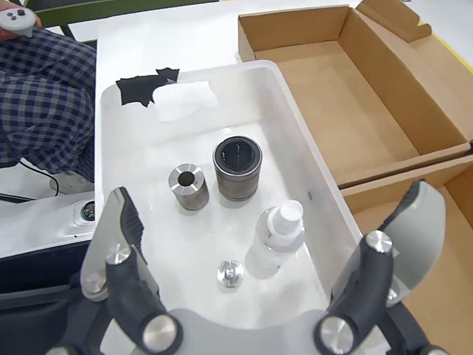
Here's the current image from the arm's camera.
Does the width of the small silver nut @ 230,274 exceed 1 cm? Yes
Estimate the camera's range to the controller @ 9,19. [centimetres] 43.0 cm
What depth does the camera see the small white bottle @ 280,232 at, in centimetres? 16.1 cm
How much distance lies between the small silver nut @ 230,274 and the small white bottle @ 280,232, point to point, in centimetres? 8.2 cm
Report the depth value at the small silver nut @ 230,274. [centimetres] 21.1 cm
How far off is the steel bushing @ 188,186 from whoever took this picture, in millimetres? 250 mm
